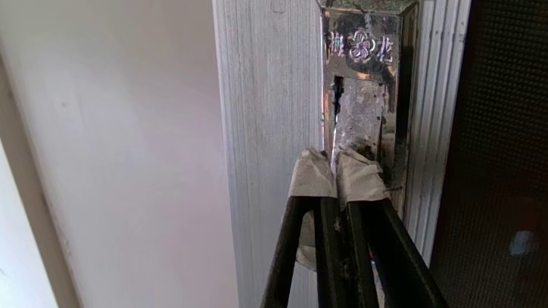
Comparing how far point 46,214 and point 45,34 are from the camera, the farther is point 46,214.
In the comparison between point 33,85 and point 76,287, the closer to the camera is point 33,85.
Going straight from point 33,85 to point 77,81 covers 95 millimetres.
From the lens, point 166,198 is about 549 millimetres away.
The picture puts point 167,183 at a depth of 534 millimetres.
